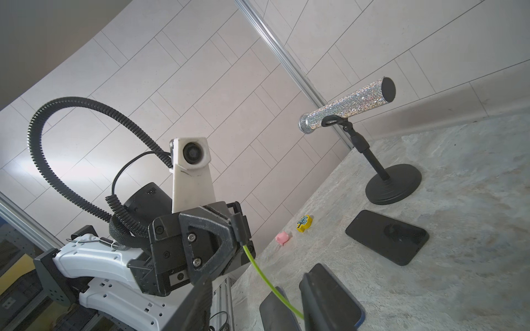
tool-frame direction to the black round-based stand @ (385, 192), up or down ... Down
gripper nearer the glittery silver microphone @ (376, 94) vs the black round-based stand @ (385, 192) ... The glittery silver microphone
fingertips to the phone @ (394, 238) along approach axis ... 19.2 centimeters
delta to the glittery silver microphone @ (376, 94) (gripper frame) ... 19.2 centimeters to the right; 6.3 centimeters up; 26.3 centimeters forward
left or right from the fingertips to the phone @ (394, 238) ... Right
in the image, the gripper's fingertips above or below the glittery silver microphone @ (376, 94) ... Below
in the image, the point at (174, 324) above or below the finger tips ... Below
